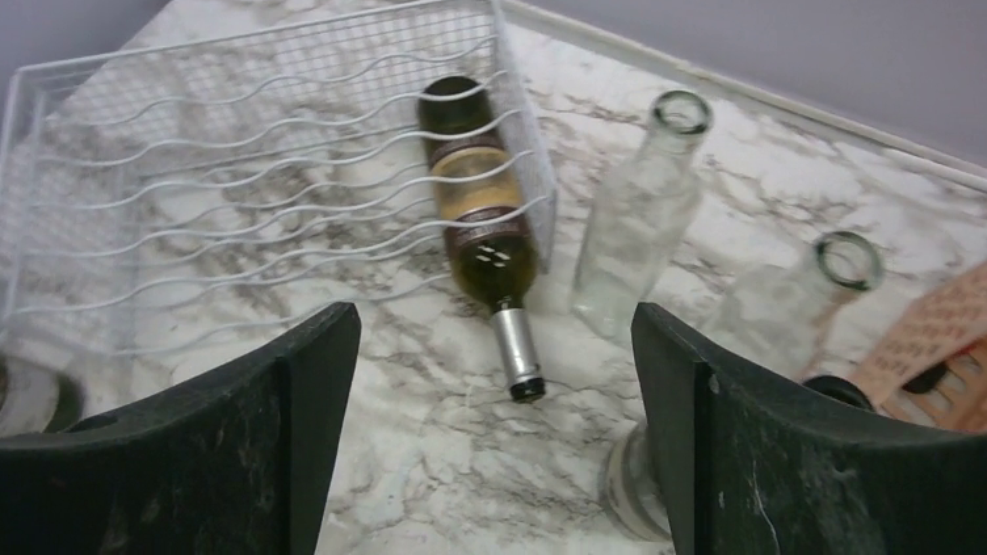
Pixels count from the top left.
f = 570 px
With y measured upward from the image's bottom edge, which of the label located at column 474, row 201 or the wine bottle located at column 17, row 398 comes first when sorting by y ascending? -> the wine bottle
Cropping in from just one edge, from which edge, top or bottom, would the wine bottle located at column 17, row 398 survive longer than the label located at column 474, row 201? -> top
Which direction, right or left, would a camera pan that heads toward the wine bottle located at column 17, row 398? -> left
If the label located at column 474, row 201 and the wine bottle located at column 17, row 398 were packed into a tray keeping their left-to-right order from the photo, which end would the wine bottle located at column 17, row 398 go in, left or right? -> left
